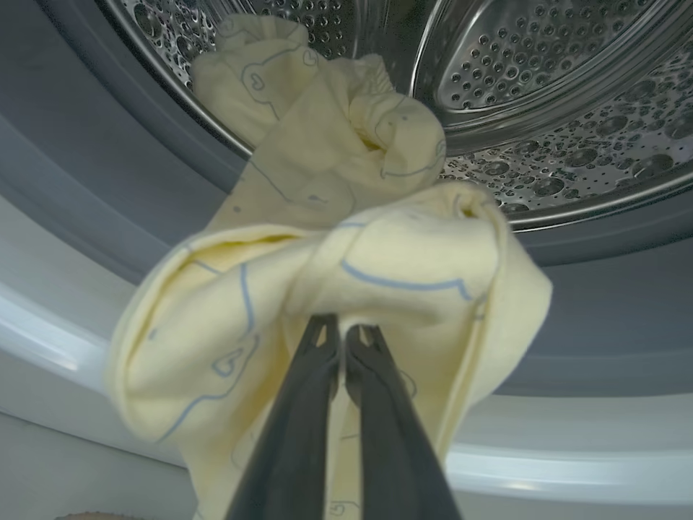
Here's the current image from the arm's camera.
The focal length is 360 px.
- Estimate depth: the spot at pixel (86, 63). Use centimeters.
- Approx. 13.1 centimeters.
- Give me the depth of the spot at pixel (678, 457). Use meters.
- Approx. 0.157 meters.
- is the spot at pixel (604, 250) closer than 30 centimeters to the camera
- Yes.
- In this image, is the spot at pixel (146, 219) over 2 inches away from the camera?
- Yes.
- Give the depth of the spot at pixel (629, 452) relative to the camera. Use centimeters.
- Approx. 16.6 centimeters.
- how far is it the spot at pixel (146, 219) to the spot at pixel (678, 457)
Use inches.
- Approx. 9.9 inches.
